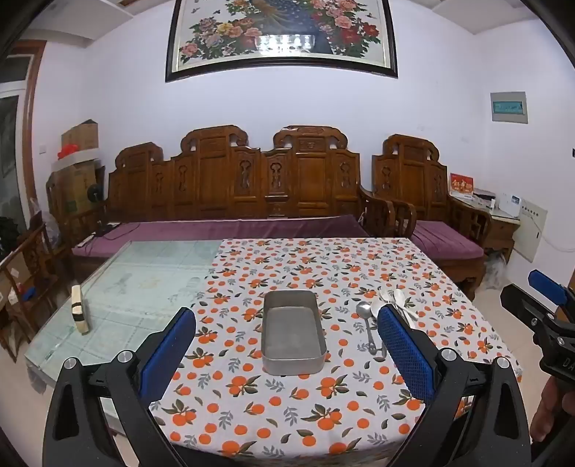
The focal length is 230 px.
Depth reading at the carved wooden sofa @ (250,185), in centimeters? Digits only. Answer: 153.6
Distance of the orange-print tablecloth @ (287,410) from the lens, in centimeters? Digits only. Answer: 29.5
For this image, determine the depth of the metal spoon @ (364,312). [centimeters] Digits only. Answer: 50.9
Work out how far the spot at (404,362) is from the camera's viewpoint. [centimeters] Digits only. Answer: 7.9
How much extra distance from the camera does the spot at (384,252) have compared with the spot at (240,373), in centimeters? Digits only. Answer: 46.6
The spot at (441,368) or the spot at (153,301): which one is farther away from the camera? Answer: spot at (153,301)
